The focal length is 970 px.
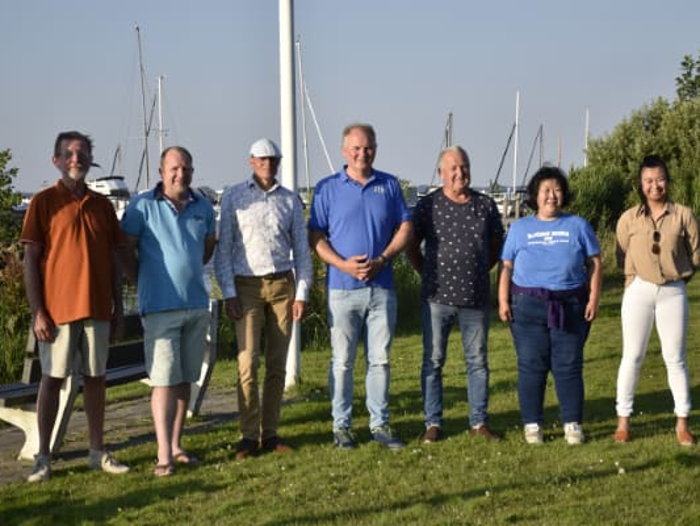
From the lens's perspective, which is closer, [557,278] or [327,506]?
[327,506]

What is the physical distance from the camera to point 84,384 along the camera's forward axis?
619 cm

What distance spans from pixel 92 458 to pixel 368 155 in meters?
2.66

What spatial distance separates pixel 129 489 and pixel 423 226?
2.64 meters

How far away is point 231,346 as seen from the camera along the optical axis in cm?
1271

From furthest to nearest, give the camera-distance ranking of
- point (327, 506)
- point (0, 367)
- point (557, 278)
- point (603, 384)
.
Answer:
1. point (0, 367)
2. point (603, 384)
3. point (557, 278)
4. point (327, 506)

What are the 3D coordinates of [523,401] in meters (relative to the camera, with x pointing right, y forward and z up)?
(1.19, 6.69, -0.95)

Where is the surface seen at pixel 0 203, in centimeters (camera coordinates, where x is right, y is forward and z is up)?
(-1053, 2923, 180)

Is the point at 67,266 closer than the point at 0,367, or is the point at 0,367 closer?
the point at 67,266

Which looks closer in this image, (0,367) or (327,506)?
(327,506)

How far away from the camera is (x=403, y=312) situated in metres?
14.9

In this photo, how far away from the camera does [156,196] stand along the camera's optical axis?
238 inches

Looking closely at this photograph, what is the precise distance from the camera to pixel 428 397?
6.80 meters

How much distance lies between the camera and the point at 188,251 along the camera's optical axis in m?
6.06

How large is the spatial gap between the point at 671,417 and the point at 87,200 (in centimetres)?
457

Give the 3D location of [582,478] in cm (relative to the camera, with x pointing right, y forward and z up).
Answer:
(136, 571, -126)

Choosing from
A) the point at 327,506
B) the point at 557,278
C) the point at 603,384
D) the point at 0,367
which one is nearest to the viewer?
the point at 327,506

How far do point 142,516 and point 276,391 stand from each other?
1557 mm

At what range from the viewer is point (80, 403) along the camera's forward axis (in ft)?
28.4

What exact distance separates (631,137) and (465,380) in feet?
74.6

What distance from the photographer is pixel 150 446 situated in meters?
6.88

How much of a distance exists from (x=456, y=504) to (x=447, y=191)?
2.30 metres

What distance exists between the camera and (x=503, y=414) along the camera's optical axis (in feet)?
25.2
